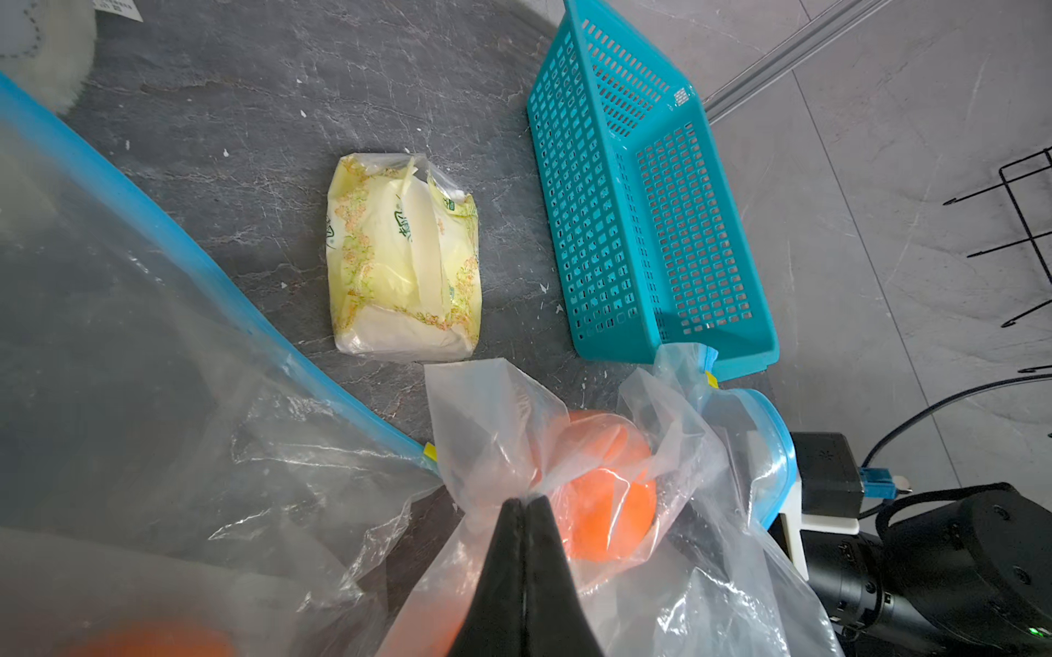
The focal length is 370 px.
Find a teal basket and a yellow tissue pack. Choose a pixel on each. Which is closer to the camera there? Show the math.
Teal basket: pixel (604, 239), depth ≈ 30.6 cm
Yellow tissue pack: pixel (404, 255), depth ≈ 21.5 cm
Compare the depths: 21.5 < 30.6
Closer to the camera: yellow tissue pack
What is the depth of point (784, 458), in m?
0.18
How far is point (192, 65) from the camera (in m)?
0.21
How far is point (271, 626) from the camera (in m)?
0.17
